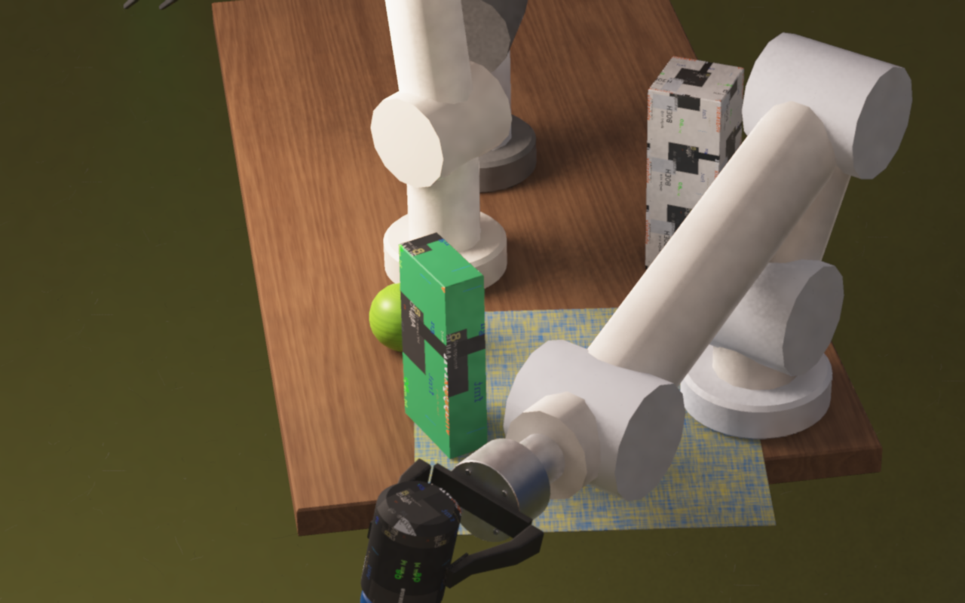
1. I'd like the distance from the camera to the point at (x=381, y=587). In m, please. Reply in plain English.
Approximately 2.01 meters.
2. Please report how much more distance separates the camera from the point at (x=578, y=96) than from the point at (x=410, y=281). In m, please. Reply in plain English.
0.57 meters farther.
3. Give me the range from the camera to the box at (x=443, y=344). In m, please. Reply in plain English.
Its depth is about 2.30 meters.
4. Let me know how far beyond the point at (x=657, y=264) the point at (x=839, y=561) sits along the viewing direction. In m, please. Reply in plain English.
That's about 1.34 meters.
